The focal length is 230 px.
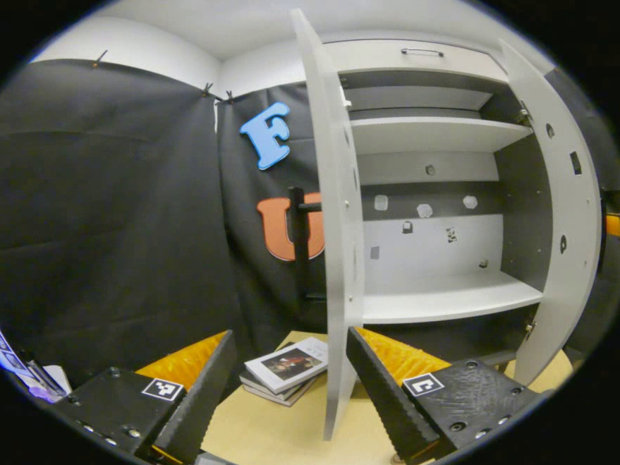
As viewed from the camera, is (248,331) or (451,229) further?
(248,331)

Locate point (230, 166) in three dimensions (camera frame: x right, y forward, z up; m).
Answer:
(-0.358, 0.941, 0.341)

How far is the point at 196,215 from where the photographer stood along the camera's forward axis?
2.577ft

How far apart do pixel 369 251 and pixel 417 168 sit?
0.319 metres

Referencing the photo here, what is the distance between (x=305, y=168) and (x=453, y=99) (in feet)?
2.176

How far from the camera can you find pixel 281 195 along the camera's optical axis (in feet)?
3.113

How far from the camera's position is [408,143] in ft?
1.653

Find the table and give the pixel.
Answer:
(278, 435)

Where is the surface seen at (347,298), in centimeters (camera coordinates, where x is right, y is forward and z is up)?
(3.2, 17.9, -6.2)

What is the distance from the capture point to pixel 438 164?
1.875 feet

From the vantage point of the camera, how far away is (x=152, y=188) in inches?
24.30

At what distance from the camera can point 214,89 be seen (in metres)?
0.884

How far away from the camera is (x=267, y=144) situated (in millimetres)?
922

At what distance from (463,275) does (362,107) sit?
656mm

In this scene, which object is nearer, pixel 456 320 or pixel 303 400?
pixel 303 400

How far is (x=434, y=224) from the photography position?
599mm

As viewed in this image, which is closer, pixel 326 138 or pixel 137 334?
pixel 326 138

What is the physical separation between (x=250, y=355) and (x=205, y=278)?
56.5cm
